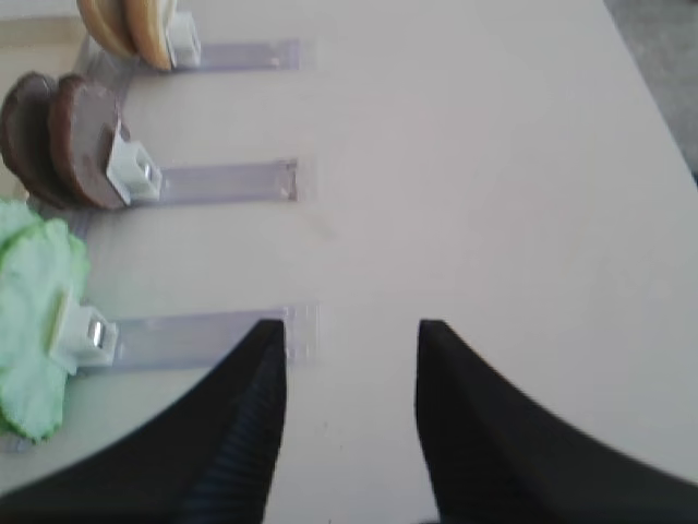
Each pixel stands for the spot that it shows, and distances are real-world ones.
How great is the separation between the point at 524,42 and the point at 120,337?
41.4cm

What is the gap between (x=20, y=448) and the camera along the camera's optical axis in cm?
30.3

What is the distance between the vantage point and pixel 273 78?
1.520 feet

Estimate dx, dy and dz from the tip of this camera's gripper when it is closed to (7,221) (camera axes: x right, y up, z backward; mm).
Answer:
(-169, 37, -141)

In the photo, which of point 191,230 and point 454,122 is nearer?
point 191,230

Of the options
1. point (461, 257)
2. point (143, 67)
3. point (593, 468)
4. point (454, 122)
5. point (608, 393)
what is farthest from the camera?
point (143, 67)

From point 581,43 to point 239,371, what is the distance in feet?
1.622

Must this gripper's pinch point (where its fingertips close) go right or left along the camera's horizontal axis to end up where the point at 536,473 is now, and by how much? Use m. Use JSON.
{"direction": "right", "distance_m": 0.022}

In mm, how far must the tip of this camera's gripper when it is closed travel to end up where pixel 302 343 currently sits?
215

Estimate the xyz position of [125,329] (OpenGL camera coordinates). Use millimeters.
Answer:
(-144, -53, -340)

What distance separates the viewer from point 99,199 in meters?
0.345

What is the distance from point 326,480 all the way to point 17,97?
281mm

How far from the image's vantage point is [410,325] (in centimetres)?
33.8

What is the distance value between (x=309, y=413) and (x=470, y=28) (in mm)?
376

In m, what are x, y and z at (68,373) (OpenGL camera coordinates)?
(-0.171, -0.078, -0.324)

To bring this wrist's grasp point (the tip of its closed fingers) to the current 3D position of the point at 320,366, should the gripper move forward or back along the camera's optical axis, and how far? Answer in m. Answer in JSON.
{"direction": "forward", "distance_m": 0.202}

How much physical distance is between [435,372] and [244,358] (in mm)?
36

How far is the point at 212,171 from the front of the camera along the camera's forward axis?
0.407 meters

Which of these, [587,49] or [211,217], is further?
[587,49]

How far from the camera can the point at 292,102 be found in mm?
447

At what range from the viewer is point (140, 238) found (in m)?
0.378

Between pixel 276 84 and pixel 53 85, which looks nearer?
pixel 53 85

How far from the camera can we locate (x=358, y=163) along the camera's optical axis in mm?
411

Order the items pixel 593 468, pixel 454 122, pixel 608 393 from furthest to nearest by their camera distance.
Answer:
1. pixel 454 122
2. pixel 608 393
3. pixel 593 468

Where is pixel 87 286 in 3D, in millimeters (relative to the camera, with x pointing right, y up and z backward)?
(-176, -27, -358)

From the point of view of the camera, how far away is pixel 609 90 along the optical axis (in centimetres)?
44.9

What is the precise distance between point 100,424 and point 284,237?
0.160m
